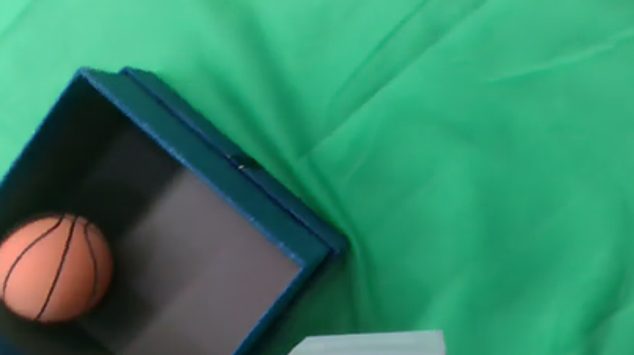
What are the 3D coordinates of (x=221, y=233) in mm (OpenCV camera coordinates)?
(-56, 33, 420)

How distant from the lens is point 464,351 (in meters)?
0.392

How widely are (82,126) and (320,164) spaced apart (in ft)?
0.424

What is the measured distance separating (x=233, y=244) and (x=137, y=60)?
121 millimetres

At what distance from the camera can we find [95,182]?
1.432ft

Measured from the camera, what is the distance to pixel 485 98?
0.384 metres

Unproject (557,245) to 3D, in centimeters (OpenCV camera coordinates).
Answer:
(13.1, 3.7, 37.8)

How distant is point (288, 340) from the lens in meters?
0.416

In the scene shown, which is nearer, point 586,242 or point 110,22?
point 586,242

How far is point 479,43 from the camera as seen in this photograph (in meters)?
0.383

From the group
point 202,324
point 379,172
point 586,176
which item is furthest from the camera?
point 202,324

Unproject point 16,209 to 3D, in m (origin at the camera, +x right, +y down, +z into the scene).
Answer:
(-0.162, 0.018, 0.404)

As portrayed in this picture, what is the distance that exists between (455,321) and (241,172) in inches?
5.71

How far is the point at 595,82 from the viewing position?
36.9 centimetres

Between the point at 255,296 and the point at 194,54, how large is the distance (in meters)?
0.144

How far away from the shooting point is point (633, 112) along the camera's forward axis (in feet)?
1.199

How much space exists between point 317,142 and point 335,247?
2.55 inches

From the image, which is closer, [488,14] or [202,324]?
[488,14]

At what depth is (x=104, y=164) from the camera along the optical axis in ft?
1.424

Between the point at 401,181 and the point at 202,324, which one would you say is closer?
the point at 401,181

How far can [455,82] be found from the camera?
1.269 feet

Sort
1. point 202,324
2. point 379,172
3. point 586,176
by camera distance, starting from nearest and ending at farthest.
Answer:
point 586,176, point 379,172, point 202,324

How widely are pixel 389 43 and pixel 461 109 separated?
0.178 ft
